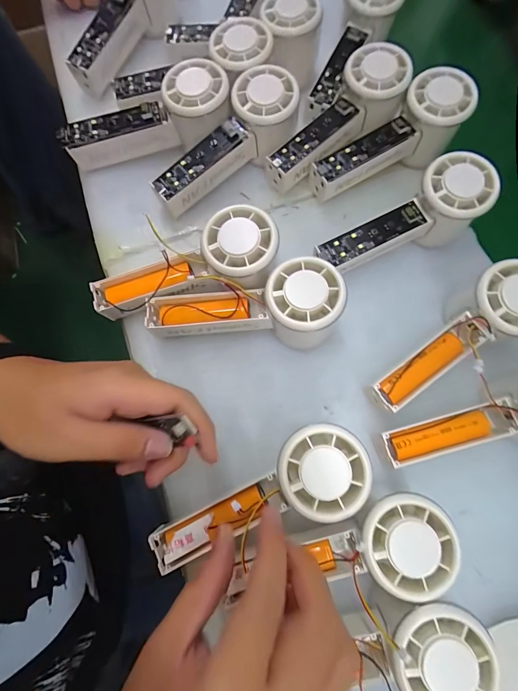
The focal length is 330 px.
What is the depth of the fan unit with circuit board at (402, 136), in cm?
30.8
